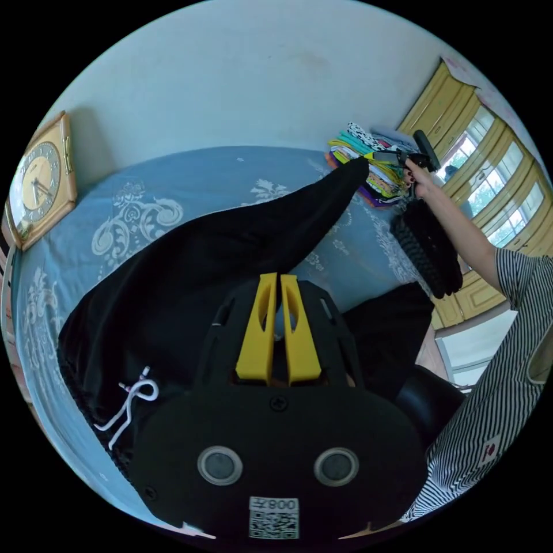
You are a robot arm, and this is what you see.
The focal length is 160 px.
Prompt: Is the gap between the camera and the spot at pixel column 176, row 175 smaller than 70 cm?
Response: Yes.

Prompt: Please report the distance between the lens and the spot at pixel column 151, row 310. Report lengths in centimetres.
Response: 19.3

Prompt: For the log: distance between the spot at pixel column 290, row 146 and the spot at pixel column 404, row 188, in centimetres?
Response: 55.2

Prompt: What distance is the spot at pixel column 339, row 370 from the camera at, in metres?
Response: 0.061

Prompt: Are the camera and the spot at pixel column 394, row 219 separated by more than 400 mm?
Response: Yes.

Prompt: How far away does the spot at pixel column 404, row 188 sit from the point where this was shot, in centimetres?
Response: 48.9

